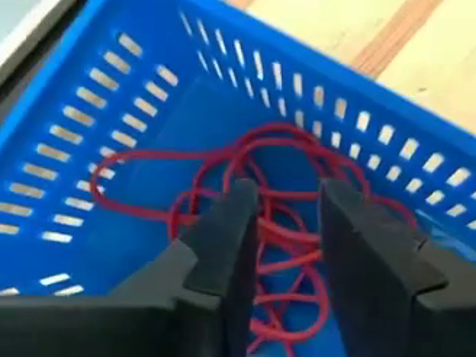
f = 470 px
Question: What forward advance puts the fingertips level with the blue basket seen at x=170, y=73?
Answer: 7.2 centimeters

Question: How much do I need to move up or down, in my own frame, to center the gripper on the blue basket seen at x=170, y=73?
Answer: 1.3 centimeters up

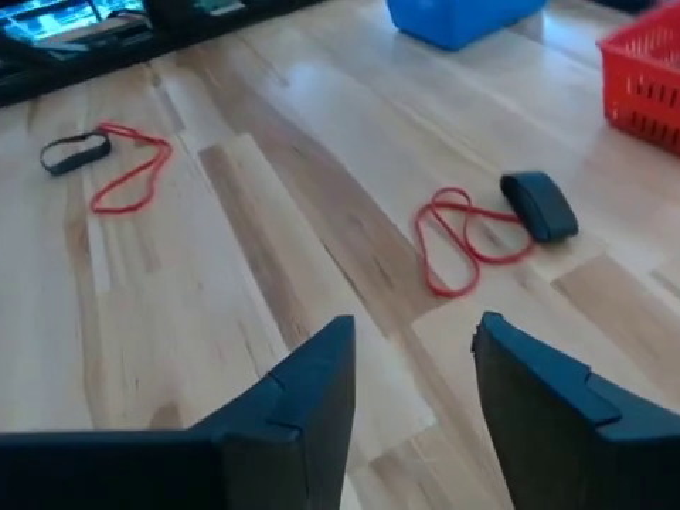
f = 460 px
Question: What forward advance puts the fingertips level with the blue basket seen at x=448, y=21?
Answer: 34.9 centimeters

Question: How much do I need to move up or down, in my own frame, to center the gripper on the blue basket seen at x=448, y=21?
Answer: 10.5 centimeters up

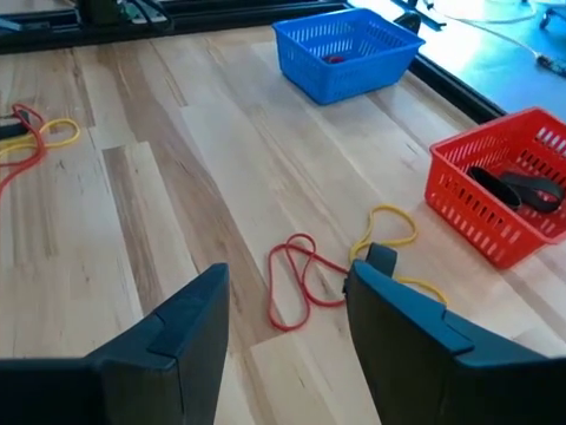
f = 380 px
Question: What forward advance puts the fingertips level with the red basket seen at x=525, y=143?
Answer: 28.0 centimeters

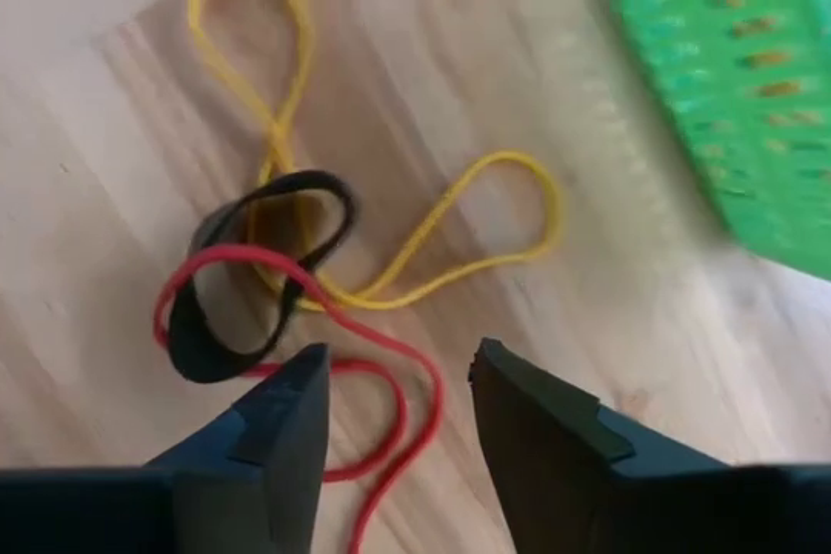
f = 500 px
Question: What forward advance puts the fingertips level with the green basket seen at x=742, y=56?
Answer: 2.0 centimeters

